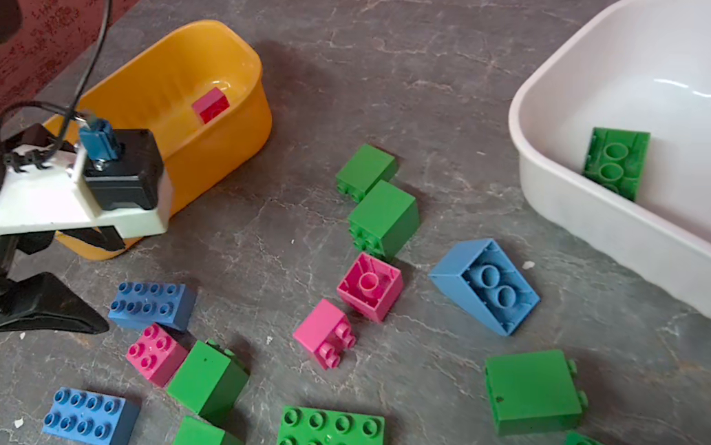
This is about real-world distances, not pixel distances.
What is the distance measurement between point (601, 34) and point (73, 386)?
0.455m

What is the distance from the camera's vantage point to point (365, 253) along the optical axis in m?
0.352

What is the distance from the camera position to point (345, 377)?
0.997 ft

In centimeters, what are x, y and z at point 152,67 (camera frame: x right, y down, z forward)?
(-21.5, -15.2, 47.2)

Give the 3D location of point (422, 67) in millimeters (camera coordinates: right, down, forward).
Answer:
(58, -134, 456)

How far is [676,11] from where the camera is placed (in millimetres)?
341

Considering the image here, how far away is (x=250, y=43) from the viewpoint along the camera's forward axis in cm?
54.8

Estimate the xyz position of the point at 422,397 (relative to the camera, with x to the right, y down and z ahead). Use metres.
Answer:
(0.040, 0.100, 0.287)

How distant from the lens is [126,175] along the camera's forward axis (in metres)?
0.214

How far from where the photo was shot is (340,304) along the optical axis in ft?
1.096

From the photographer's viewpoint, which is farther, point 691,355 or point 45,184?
point 691,355

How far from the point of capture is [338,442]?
0.862 feet

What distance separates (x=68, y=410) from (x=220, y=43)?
344 millimetres

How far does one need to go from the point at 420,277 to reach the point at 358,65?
238mm

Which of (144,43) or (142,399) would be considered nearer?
(142,399)

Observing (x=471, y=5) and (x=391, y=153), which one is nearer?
(x=391, y=153)

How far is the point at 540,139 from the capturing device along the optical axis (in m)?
0.343

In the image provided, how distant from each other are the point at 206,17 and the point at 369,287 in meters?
0.461

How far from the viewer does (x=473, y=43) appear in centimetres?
45.7

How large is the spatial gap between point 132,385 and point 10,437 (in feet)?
0.364

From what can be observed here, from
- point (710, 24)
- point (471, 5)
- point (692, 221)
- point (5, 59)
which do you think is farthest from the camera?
point (5, 59)

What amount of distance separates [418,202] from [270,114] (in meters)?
0.163

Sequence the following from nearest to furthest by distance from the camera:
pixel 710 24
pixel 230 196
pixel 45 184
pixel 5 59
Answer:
pixel 45 184 < pixel 710 24 < pixel 230 196 < pixel 5 59
